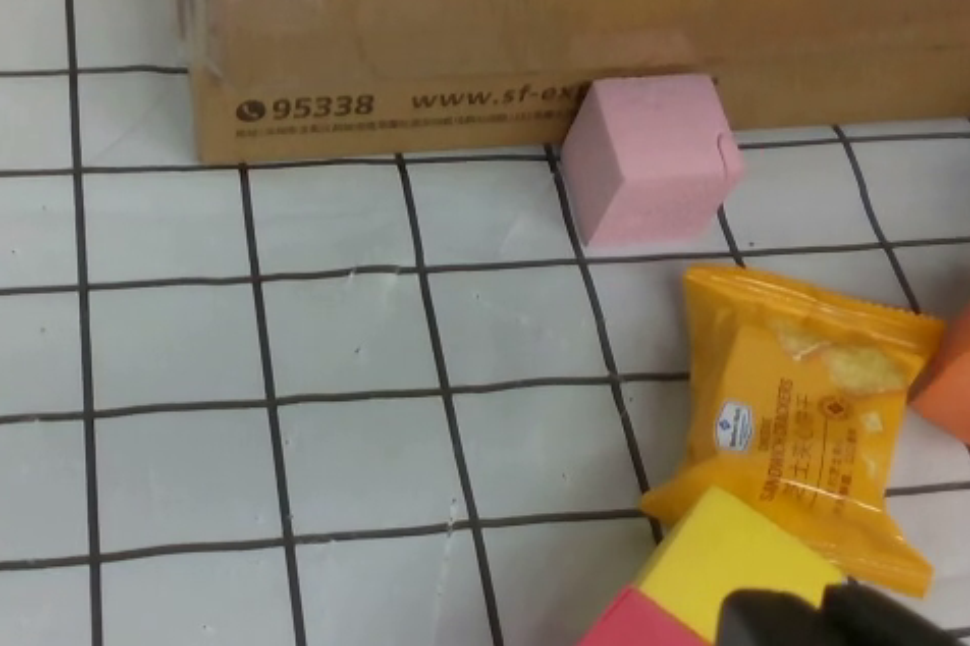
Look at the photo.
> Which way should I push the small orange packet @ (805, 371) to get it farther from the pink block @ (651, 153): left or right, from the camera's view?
Right
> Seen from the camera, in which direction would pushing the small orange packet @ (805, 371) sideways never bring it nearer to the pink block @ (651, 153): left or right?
Right
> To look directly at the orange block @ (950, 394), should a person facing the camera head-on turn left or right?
Left
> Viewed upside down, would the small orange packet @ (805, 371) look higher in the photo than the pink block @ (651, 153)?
Yes
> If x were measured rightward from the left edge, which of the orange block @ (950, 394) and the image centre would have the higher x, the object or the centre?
The object
